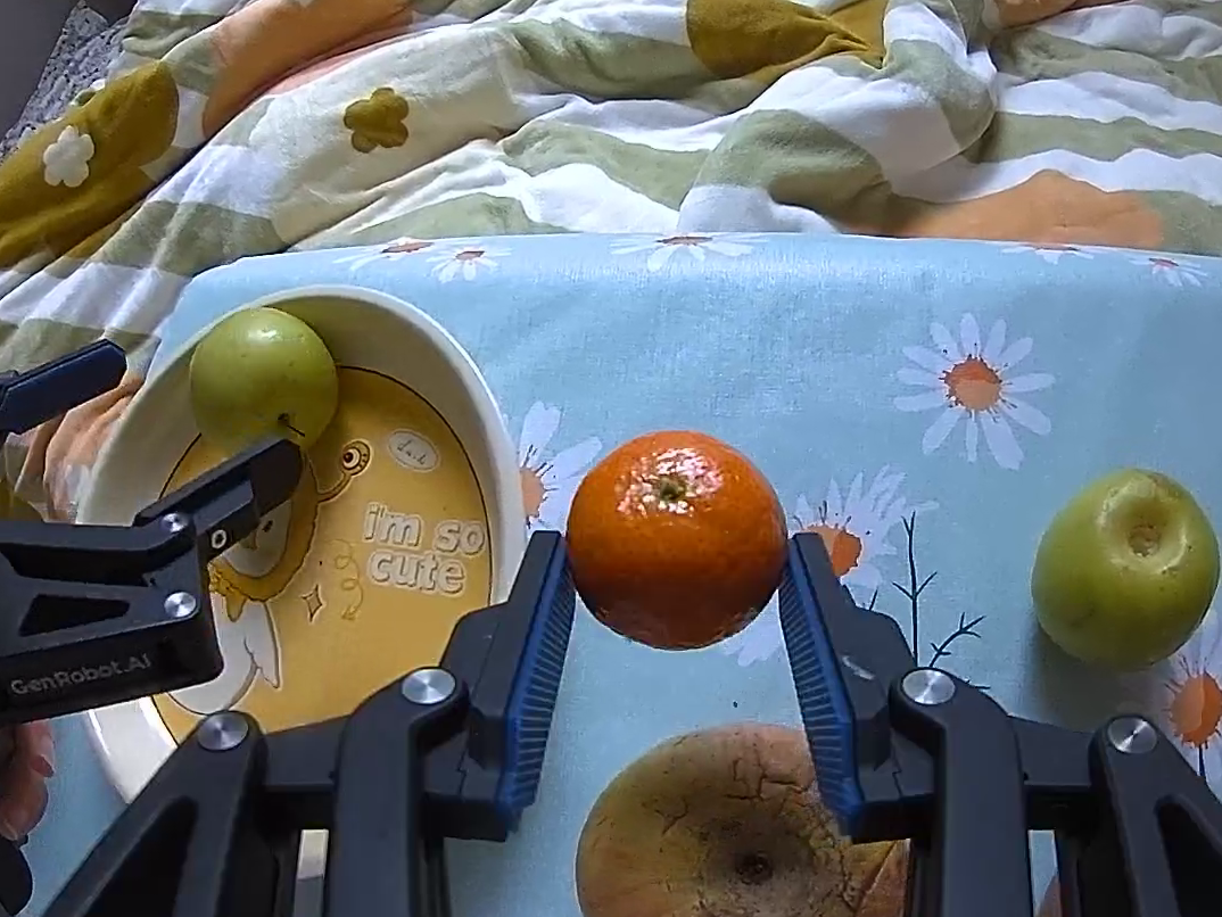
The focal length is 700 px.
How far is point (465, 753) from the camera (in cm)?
7.1
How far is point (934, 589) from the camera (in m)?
0.18
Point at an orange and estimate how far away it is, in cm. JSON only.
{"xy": [678, 544], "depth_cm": 10.2}
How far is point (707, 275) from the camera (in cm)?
24.8
